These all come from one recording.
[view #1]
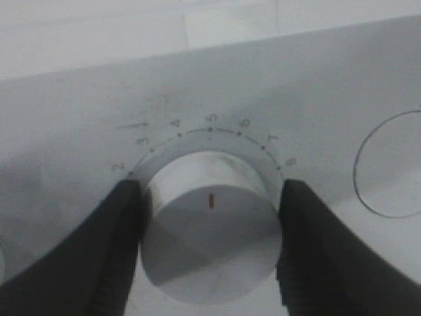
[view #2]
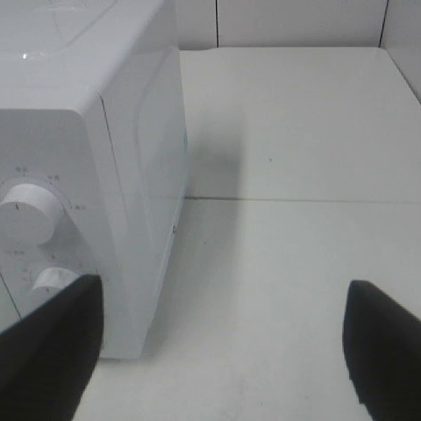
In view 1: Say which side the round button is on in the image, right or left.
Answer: Right
